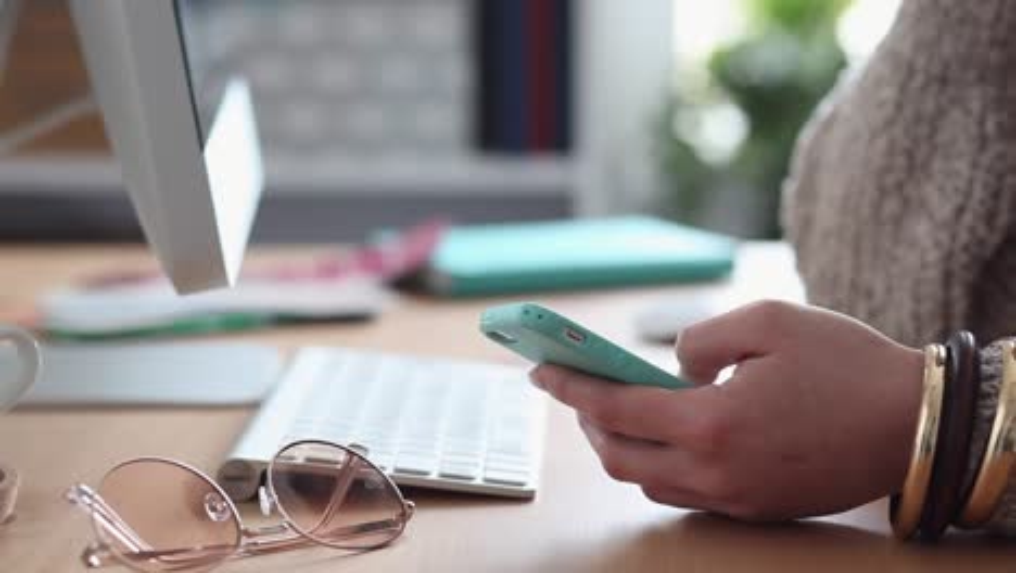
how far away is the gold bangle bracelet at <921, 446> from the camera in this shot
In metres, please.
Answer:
0.892 m.
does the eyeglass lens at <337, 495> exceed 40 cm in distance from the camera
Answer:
Yes.
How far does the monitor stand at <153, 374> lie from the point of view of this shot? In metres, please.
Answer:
1.212 m.
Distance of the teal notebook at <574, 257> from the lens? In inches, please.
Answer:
59.2 in.
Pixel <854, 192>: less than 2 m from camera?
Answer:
Yes.
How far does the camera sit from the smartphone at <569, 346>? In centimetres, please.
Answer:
92.4 cm.
